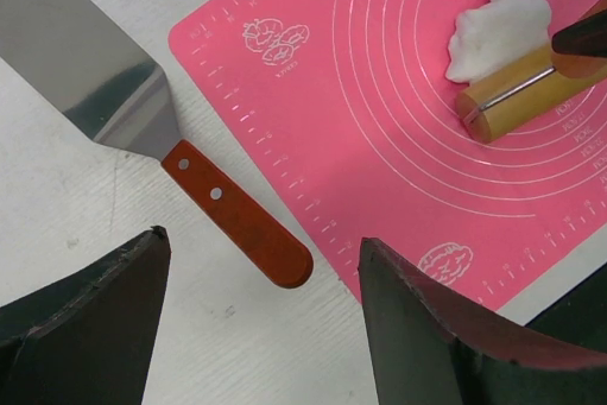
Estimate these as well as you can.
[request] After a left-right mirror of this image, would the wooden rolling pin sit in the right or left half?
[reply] Left.
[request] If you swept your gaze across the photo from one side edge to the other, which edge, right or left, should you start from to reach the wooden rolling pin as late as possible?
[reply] Left.
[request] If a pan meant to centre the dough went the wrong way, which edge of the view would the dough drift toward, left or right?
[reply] Right.
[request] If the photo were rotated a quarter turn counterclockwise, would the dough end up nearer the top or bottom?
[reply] Top.
